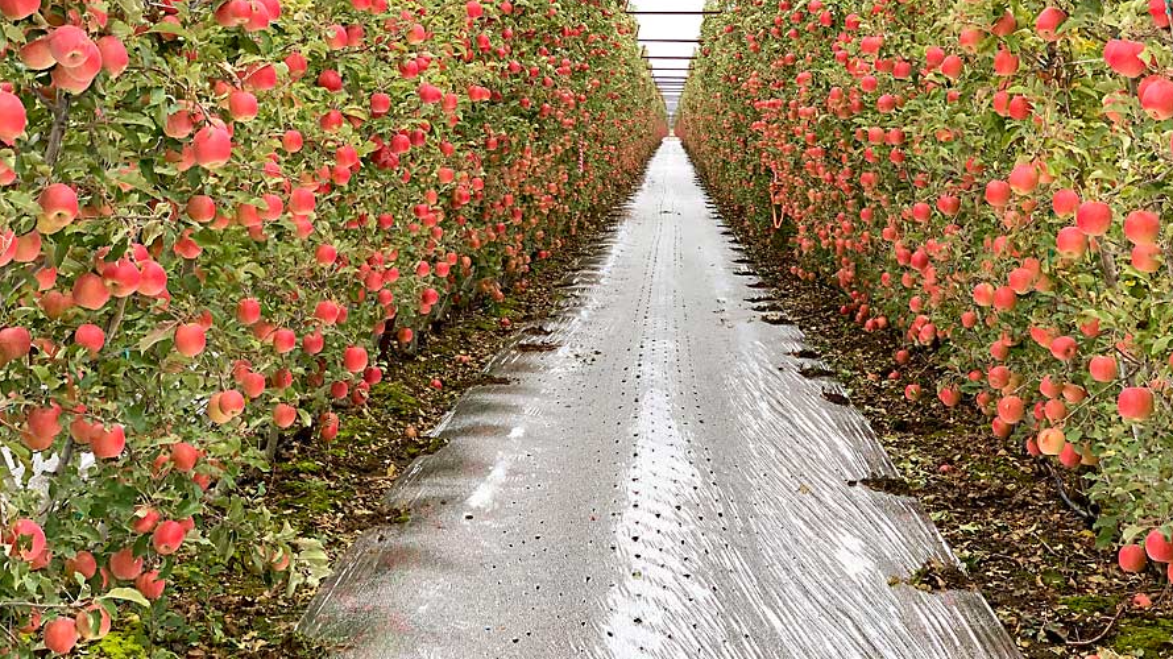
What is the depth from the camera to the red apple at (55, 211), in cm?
190.7
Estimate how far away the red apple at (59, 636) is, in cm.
205.1
